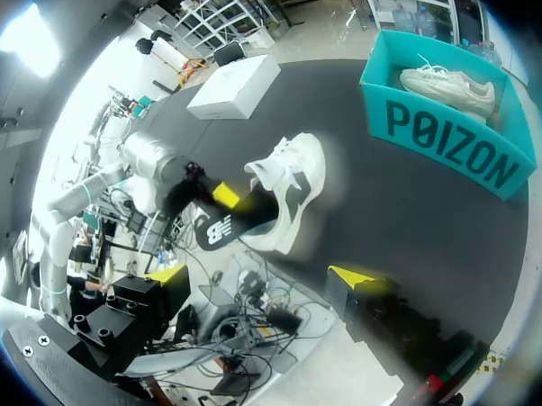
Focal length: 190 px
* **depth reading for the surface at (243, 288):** 111.9 cm
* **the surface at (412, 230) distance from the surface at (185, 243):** 189.0 cm
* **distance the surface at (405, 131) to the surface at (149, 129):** 190.6 cm
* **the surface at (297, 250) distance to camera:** 40.0 cm
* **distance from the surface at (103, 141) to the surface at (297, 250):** 453.3 cm
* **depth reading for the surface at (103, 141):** 271.9 cm
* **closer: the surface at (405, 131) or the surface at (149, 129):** the surface at (405, 131)
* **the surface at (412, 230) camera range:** 28.8 cm
